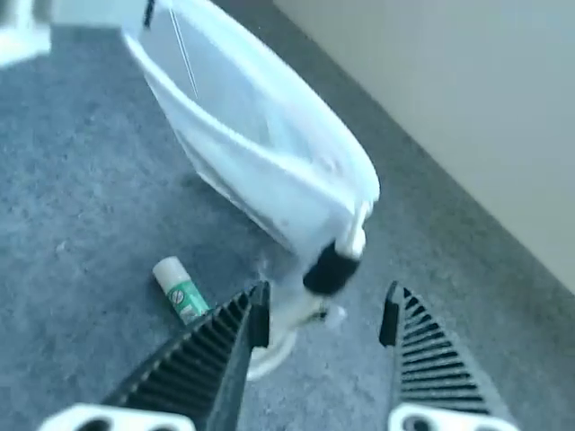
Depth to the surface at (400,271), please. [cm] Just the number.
35.5
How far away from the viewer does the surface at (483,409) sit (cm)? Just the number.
7.7
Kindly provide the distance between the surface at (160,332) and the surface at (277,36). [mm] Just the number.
401
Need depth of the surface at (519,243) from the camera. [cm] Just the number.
43.0
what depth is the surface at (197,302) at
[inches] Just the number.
10.8
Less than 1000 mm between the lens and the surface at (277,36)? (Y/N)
Y.
